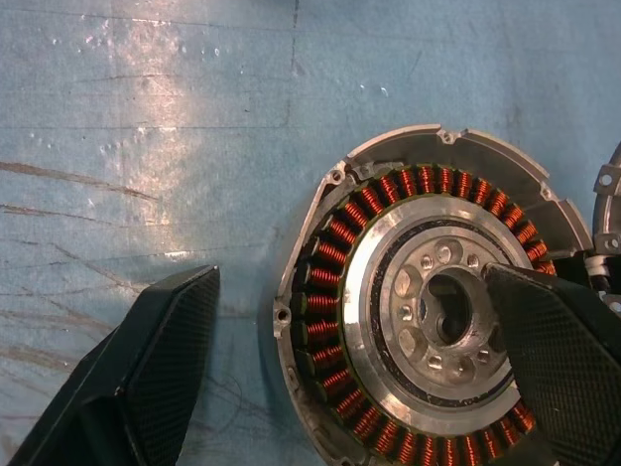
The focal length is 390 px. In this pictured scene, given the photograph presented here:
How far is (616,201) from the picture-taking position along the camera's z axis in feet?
0.369

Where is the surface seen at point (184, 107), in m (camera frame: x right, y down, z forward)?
(-0.039, -0.038, 0.119)

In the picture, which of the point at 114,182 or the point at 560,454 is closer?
the point at 560,454

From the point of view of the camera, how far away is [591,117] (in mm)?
182

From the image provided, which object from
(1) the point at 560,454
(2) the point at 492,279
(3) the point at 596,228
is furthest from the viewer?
(3) the point at 596,228

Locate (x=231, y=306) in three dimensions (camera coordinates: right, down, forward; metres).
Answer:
(-0.023, 0.021, 0.114)

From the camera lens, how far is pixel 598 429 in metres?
0.065

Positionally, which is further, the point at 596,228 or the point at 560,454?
the point at 596,228

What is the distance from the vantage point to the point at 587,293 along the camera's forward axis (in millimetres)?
76

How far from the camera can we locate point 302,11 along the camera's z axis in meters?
0.138

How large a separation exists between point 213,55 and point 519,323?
0.116 metres

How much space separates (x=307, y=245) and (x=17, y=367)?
7.7 centimetres

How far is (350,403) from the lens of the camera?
95 mm

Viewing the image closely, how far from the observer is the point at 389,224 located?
10.0cm

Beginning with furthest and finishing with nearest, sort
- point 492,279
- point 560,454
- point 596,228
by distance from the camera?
point 596,228, point 492,279, point 560,454

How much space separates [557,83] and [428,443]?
16.7 cm

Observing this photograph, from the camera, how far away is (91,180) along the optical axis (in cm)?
10.8

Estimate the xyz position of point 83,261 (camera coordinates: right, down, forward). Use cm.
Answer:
(-6.1, 0.8, 10.4)

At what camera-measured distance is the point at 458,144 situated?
11.1cm

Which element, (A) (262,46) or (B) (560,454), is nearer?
(B) (560,454)

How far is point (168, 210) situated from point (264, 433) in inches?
2.73

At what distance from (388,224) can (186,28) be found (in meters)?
0.090
